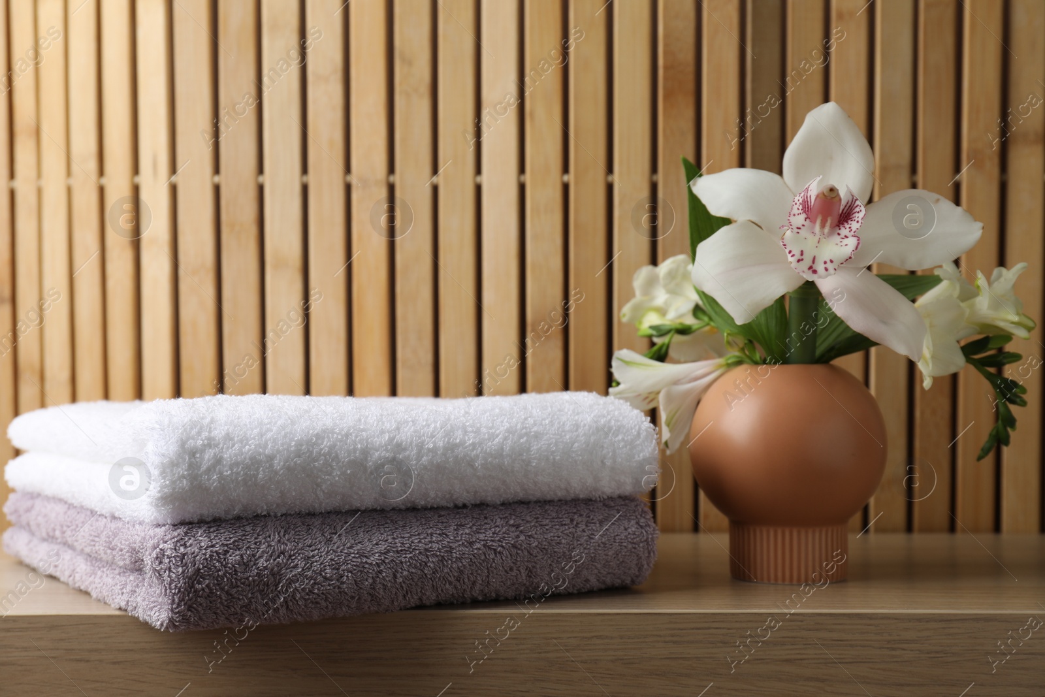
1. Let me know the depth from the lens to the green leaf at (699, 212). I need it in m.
Approximately 0.705 metres.
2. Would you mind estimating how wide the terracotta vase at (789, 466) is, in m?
Approximately 0.099 metres.
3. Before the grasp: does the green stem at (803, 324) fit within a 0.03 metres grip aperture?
Yes.
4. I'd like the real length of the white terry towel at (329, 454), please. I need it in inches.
Approximately 12.2 inches.
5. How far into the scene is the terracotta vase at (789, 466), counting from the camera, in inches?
Approximately 26.2 inches.
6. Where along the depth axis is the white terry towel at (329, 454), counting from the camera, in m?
Approximately 0.606 metres.
